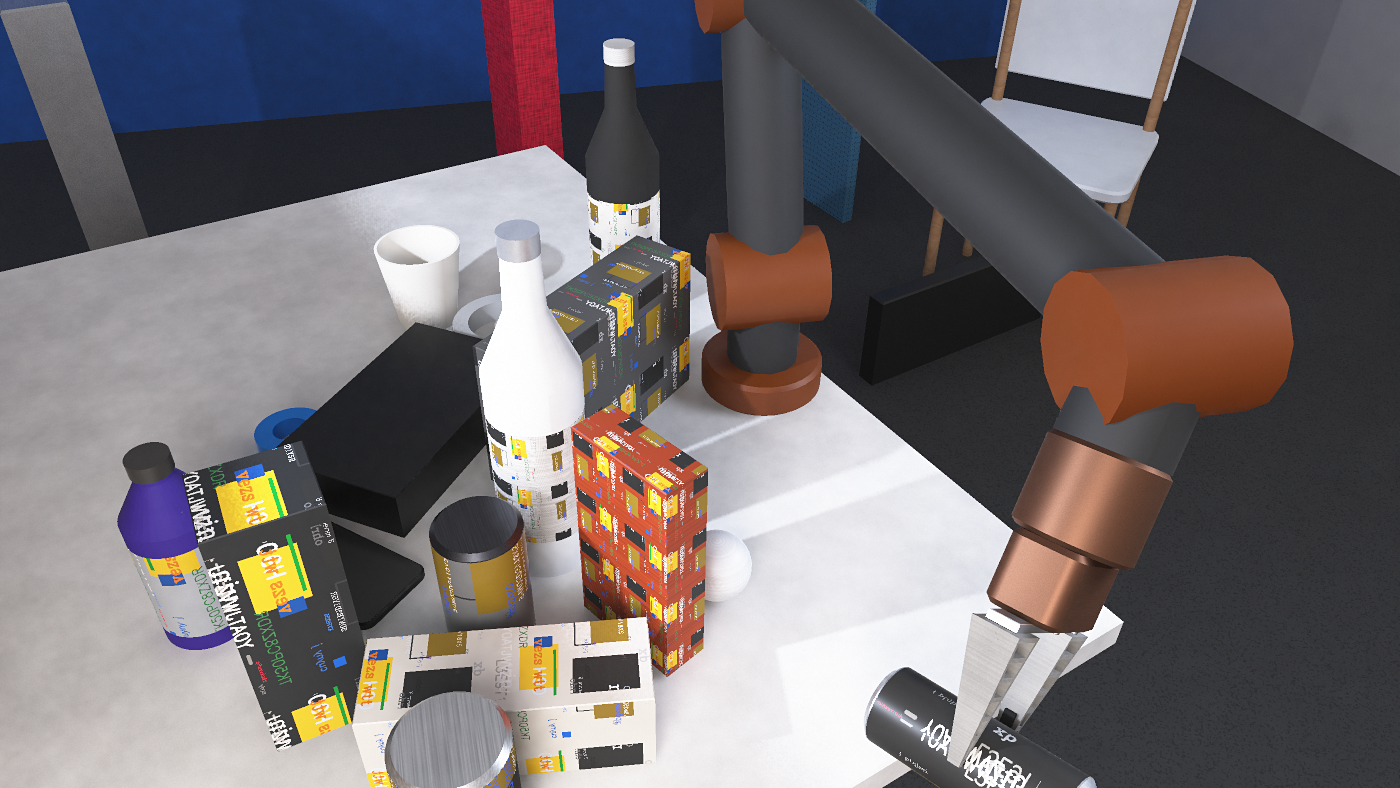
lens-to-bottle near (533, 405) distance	756 mm
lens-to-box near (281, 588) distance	654 mm
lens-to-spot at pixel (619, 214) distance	1076 mm
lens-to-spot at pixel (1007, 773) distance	601 mm
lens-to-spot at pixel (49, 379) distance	1068 mm
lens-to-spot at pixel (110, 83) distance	3468 mm
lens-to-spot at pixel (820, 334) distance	2663 mm
